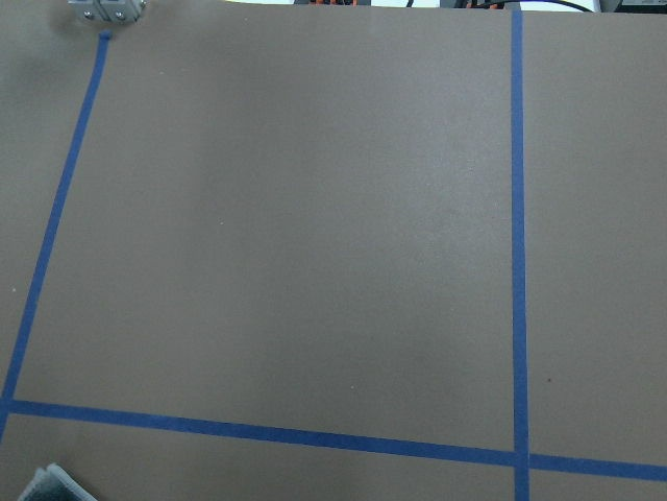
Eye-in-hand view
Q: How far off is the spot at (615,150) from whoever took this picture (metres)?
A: Approx. 0.410m
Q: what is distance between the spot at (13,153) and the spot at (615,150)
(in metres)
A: Approx. 0.541m
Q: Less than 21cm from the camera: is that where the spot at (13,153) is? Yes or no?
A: No
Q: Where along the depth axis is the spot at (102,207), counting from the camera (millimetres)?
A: Approx. 424mm
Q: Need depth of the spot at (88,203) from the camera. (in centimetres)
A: Approx. 42.6cm
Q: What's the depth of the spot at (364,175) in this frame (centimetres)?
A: Approx. 41.7cm
